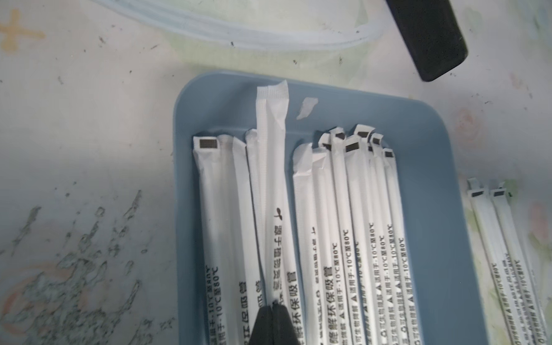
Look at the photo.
The camera depth at the spot at (340, 317) is 5.1 inches.
The spot at (318, 228) lies at roughly 5.5 inches from the camera.
Looking through the camera, the spot at (243, 214) is about 4.8 inches away.
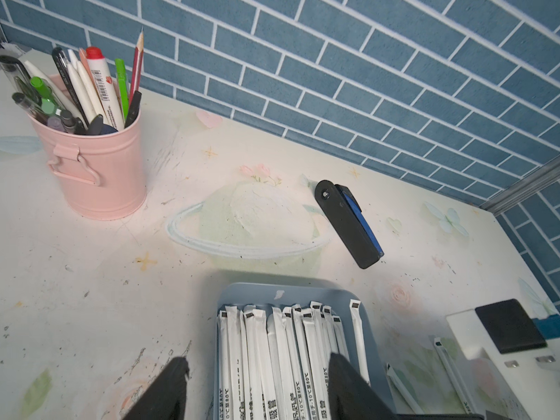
The camera depth at the spot at (361, 272) is 15.5 inches.
The spot at (210, 166) lies at roughly 15.4 inches from the camera.
Looking through the camera, the spot at (309, 262) is about 14.1 inches away.
